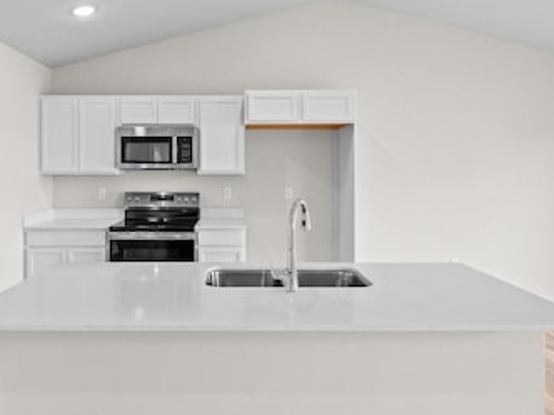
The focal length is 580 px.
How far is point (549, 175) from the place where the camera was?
547 cm

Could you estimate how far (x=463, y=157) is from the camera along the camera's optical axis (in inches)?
215

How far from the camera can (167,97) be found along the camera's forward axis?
497cm

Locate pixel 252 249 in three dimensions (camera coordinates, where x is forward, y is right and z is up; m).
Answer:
(5.45, -0.22, -0.38)

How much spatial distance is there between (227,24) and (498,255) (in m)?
3.36

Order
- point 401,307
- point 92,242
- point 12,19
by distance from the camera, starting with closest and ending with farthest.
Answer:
point 401,307 → point 12,19 → point 92,242

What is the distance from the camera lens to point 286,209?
5392 millimetres

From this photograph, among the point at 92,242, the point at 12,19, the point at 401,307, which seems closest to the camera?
the point at 401,307

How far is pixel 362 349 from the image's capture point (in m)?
2.11

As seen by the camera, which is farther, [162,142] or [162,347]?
[162,142]

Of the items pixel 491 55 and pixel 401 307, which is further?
pixel 491 55

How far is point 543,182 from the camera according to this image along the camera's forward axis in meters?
5.48

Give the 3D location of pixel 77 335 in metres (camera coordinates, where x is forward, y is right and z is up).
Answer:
(2.10, -0.71, -0.45)

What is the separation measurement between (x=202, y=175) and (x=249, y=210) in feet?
1.78

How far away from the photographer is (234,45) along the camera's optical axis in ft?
17.5

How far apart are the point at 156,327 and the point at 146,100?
11.3ft

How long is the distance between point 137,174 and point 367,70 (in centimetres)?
236

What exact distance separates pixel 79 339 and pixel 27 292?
367mm

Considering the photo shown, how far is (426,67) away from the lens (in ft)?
17.7

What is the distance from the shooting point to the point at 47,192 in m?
5.24

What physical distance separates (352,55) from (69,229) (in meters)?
2.95

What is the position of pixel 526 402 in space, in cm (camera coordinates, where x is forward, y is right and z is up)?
(211, 89, -70)

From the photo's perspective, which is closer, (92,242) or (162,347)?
(162,347)
